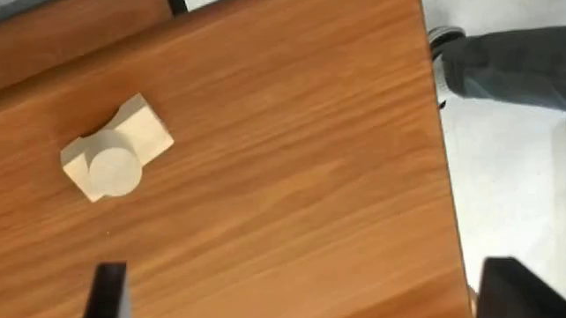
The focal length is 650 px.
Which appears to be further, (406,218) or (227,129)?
(406,218)

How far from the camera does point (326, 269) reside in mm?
477

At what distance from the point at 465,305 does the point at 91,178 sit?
334 millimetres

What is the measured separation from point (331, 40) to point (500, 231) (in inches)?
47.13

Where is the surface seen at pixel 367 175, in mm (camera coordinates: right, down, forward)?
(57, 12, 456)

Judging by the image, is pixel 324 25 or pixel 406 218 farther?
pixel 406 218

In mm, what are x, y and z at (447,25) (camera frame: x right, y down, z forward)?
(292, -238, 1244)

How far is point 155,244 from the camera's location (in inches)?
16.74

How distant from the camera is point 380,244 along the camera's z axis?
1.584 ft

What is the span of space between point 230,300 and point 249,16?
20.1 centimetres

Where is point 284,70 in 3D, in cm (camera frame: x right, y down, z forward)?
(0.0, -5.4, 40.7)

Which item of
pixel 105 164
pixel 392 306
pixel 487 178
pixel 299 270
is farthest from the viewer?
pixel 487 178

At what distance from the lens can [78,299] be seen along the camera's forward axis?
0.42 m

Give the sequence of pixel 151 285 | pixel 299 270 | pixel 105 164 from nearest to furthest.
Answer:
pixel 105 164 → pixel 151 285 → pixel 299 270

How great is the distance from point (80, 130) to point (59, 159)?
0.073 feet

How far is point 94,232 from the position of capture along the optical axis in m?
0.41

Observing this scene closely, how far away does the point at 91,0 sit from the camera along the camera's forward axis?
39.60 inches

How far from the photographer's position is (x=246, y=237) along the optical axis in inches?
17.51

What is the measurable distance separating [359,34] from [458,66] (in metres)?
0.72

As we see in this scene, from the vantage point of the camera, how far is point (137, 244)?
0.42m

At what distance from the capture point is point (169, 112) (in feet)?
1.29

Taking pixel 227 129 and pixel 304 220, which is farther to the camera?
pixel 304 220

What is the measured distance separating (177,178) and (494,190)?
1.16m
